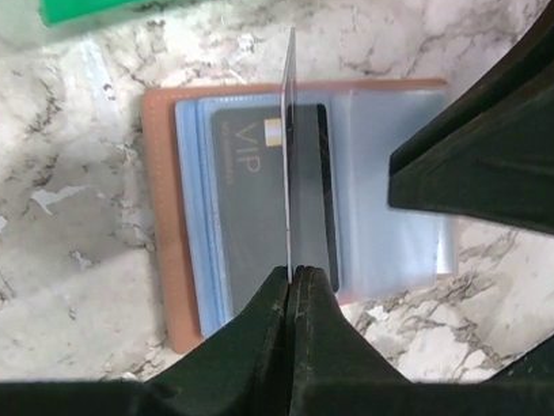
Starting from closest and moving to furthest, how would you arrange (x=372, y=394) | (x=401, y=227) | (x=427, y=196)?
(x=372, y=394) < (x=427, y=196) < (x=401, y=227)

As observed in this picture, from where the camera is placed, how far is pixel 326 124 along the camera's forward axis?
0.848 feet

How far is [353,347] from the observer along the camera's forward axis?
90 mm

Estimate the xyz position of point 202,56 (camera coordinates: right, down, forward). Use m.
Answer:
(-0.029, -0.061, 0.239)

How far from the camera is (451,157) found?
0.670ft

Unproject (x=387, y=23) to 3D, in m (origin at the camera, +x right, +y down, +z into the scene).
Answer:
(0.054, -0.089, 0.282)

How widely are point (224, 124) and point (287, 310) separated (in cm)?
13.5

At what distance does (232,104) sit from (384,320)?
13.7 centimetres

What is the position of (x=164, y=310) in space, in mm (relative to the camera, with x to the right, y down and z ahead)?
(-43, 40, 236)

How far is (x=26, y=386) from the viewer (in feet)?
0.115

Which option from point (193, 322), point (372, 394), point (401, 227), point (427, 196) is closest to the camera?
point (372, 394)

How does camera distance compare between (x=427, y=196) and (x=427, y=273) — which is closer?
(x=427, y=196)

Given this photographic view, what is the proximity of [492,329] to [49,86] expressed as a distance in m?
0.267

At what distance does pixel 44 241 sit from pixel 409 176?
0.134 metres

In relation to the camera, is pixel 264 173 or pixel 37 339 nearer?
pixel 37 339

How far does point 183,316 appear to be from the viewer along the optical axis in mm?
236

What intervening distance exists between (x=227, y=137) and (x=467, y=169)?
93mm

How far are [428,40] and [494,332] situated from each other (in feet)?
0.568

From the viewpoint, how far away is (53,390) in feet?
0.114

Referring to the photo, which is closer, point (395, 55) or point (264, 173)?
point (264, 173)

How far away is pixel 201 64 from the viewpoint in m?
0.239

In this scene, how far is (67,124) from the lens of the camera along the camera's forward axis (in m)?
0.217

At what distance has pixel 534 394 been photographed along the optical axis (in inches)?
1.28
